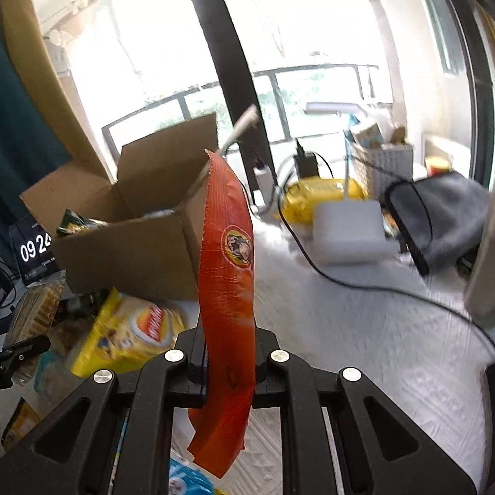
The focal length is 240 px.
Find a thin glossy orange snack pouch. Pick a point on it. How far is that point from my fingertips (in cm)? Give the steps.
Where the fingertips would meet: pixel (227, 313), depth ≈ 12.9 cm
Thin glossy orange snack pouch: pixel (229, 266), depth ≈ 7.3 cm
Forward = object depth - fingertip depth = 7.3 - 12.9 = -5.6 cm
Right of the fingertips ≈ 0.0 cm
Down from the fingertips ≈ -3.1 cm
Distance = √(forward² + right² + down²) = √((-5.6)² + 0.0² + (-3.1)²) = 6.4 cm
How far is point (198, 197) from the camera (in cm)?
28.6
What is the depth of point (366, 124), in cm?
27.5
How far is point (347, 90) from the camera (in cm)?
143.5
